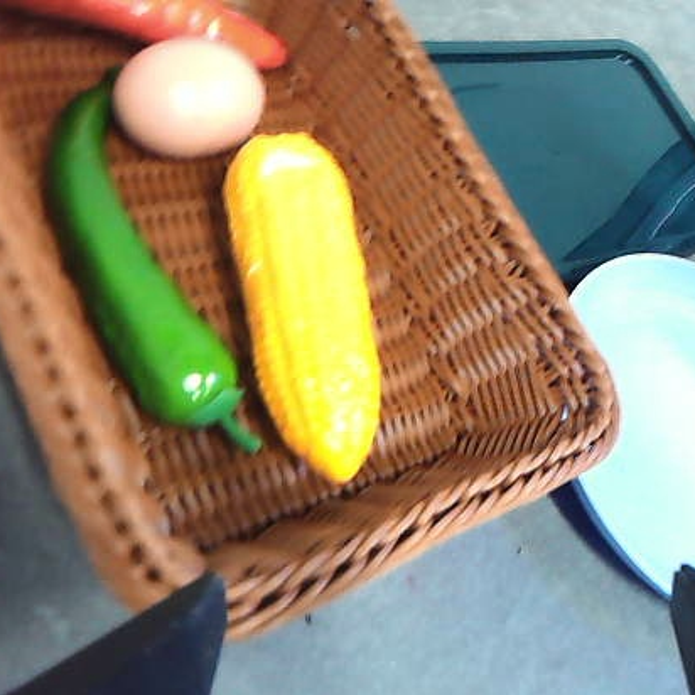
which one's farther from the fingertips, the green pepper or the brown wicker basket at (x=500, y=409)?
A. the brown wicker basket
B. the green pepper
A. the brown wicker basket

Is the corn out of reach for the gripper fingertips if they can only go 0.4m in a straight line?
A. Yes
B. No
B. No

